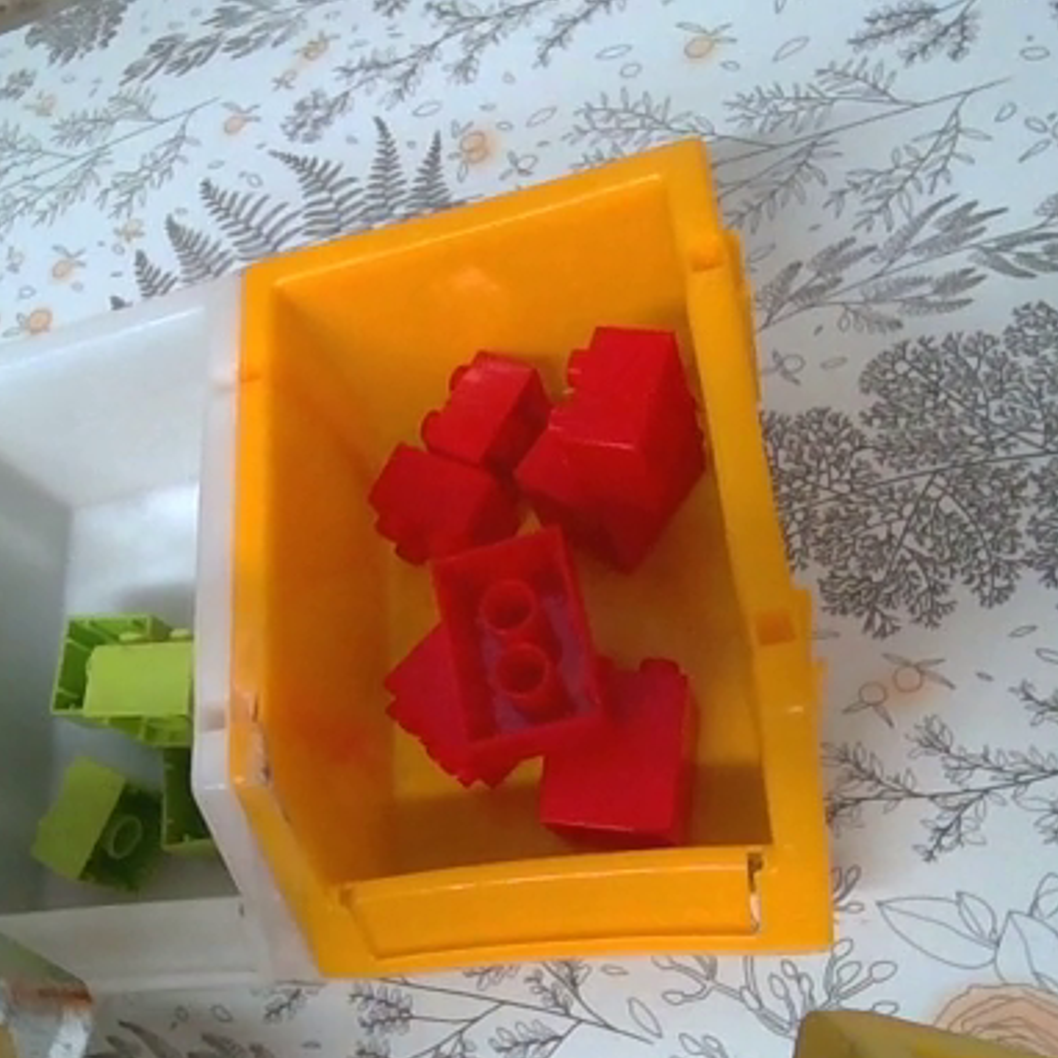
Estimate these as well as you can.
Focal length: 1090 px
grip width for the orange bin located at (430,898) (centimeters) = 12
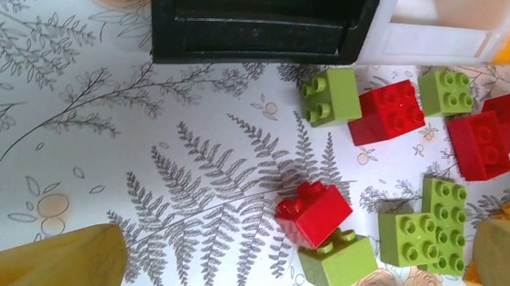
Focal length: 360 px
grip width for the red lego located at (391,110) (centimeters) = 3
